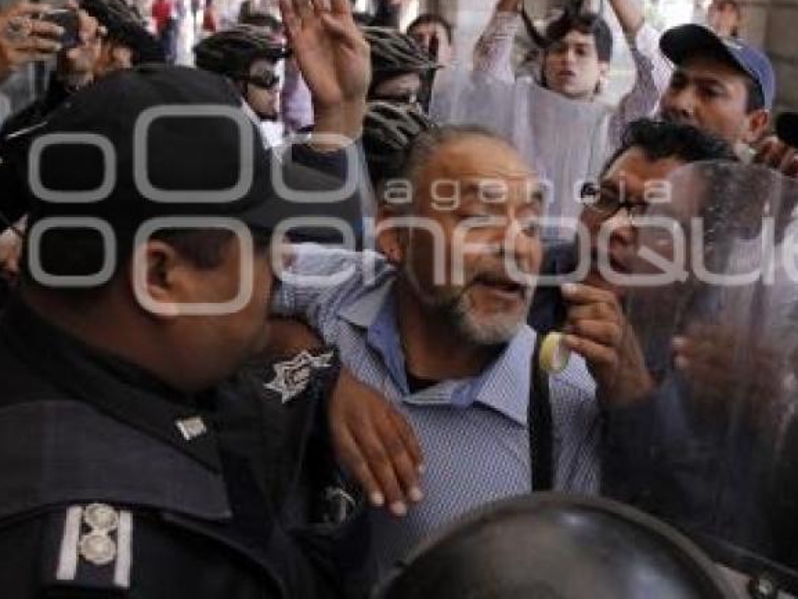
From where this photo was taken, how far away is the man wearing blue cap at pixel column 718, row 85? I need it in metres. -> About 2.221 metres from the camera.
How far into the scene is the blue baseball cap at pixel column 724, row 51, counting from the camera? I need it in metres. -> It's 2.216 metres away.
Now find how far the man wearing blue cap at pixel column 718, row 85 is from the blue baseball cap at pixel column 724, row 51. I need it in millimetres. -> ~66 millimetres
